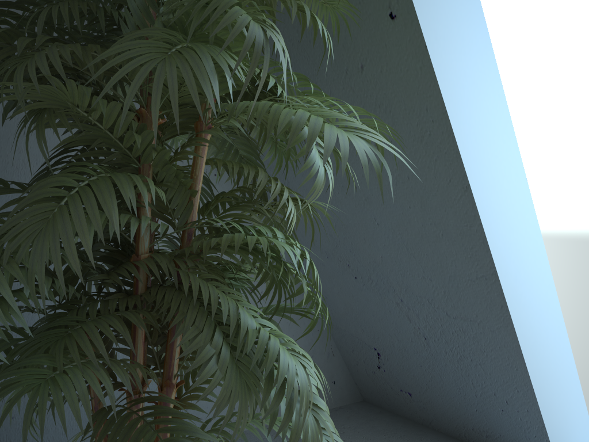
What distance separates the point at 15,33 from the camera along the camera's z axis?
73 centimetres

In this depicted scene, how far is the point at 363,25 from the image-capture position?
1.51 metres

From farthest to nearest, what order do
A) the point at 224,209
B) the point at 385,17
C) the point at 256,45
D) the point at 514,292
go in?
the point at 514,292
the point at 385,17
the point at 224,209
the point at 256,45

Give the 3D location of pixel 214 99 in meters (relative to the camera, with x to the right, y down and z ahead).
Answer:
(-0.15, -0.23, 0.98)

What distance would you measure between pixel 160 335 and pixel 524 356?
1.41 m

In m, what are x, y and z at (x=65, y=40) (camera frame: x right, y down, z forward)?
(-0.40, -0.32, 0.90)

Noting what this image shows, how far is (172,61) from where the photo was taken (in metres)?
0.59

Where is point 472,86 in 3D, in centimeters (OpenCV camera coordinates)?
(55, -41, 157)

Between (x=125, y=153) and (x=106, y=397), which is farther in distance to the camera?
(x=106, y=397)

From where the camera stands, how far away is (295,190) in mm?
2236

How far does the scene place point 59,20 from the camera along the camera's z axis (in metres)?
1.08

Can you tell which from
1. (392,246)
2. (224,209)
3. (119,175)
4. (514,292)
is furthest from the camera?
(392,246)

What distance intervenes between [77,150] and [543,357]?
71.5 inches

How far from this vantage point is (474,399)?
222 cm

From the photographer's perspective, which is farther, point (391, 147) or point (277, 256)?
point (391, 147)

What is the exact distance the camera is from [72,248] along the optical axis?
67 centimetres

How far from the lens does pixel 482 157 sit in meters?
1.62

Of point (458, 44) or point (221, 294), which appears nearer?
point (221, 294)

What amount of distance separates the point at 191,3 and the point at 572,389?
2.22 meters

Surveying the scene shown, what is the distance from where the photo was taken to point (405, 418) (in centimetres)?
275

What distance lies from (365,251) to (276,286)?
1.14 m

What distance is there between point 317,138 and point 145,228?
33 cm

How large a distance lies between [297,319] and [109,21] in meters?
1.91
